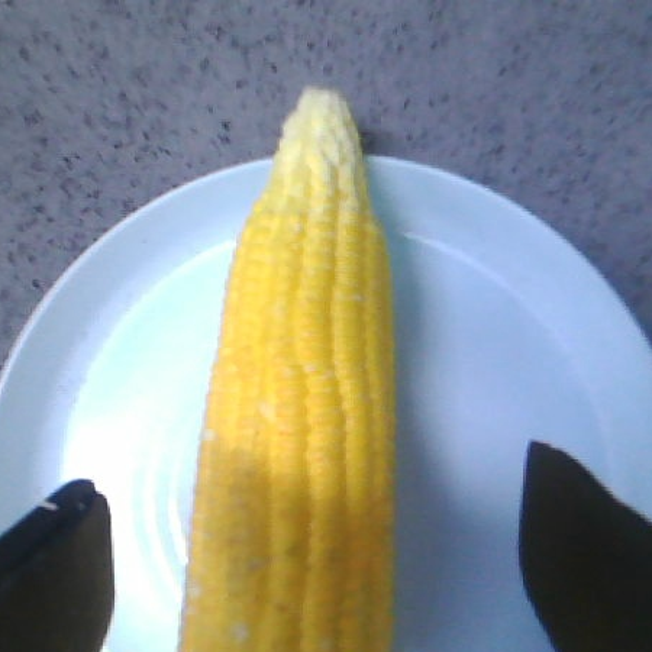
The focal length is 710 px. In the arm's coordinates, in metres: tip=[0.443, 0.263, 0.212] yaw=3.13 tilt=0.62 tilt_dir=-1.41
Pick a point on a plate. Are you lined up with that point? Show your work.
Plate: at (522, 348)
Going straight down, the gripper lands at: (349, 522)
Gap right in the picture ≈ 0.046 m
Gap up in the picture ≈ 0.046 m
Picture right, in the arm's axes = (cos(yaw), sin(yaw)) = (cos(3.13), sin(3.13)) = (-1.000, 0.012)
Picture up, in the arm's axes = (-sin(yaw), cos(yaw)) = (-0.012, -1.000)
Move = gap right × picture right + gap up × picture up = 0.046 × (-1.000, 0.012) + 0.046 × (-0.012, -1.000) = (-0.047, -0.045) m
New position = tip + move = (0.443, 0.263) + (-0.047, -0.045) = (0.396, 0.218) m
Length of the move = √((-0.047)² + (-0.045)²) = 0.065 m
Lined up (within 0.02 m)? 0.065 ≥ 0.02, so no
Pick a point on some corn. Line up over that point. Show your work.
Corn: at (287, 607)
Going straight down, the gripper lands at: (349, 522)
Gap right in the picture ≈ -0.014 m
Gap up in the picture ≈ -0.017 m
Picture right, in the arm's axes = (cos(yaw), sin(yaw)) = (cos(3.13), sin(3.13)) = (-1.000, 0.012)
Picture up, in the arm's axes = (-sin(yaw), cos(yaw)) = (-0.012, -1.000)
Move = gap right × picture right + gap up × picture up = -0.014 × (-1.000, 0.012) + (-0.017) × (-0.012, -1.000) = (0.014, 0.017) m
New position = tip + move = (0.443, 0.263) + (0.014, 0.017) = (0.457, 0.280) m
Length of the move = √(0.014² + 0.017²) = 0.022 m
Lined up before moving (within 0.02 m)? 0.022 ≥ 0.02, so no
